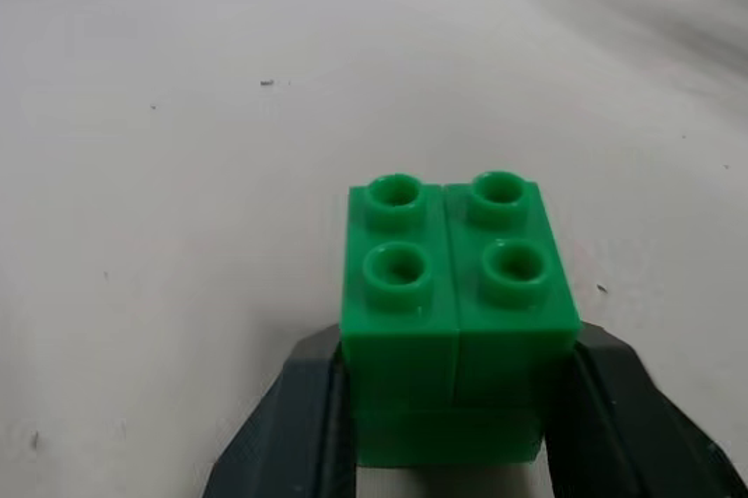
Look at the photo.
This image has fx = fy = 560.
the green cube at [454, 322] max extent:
0.046 m.
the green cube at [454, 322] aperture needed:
0.032 m.
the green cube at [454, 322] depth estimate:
0.074 m.
